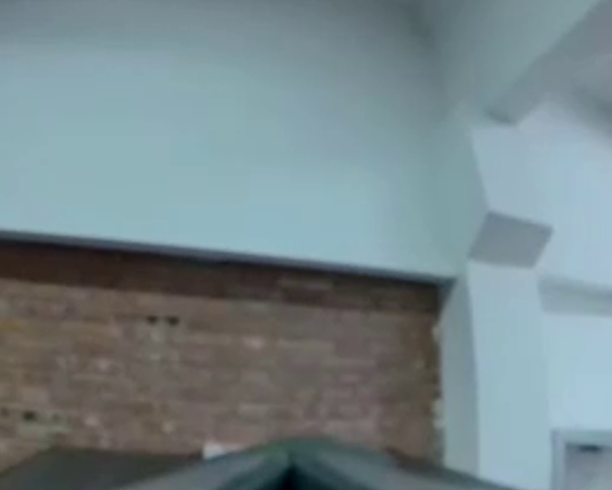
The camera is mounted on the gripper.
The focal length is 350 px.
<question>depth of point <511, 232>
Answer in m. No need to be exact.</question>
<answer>1.3 m</answer>
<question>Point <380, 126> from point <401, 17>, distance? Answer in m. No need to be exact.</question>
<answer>1.0 m</answer>
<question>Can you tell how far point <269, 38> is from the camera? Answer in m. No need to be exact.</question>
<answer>1.6 m</answer>
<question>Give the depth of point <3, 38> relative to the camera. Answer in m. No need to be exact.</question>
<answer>1.2 m</answer>
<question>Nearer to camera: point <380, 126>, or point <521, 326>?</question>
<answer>point <521, 326></answer>
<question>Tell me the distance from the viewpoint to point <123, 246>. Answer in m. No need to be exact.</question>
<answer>1.1 m</answer>
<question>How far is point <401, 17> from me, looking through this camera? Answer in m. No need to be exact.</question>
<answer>2.0 m</answer>
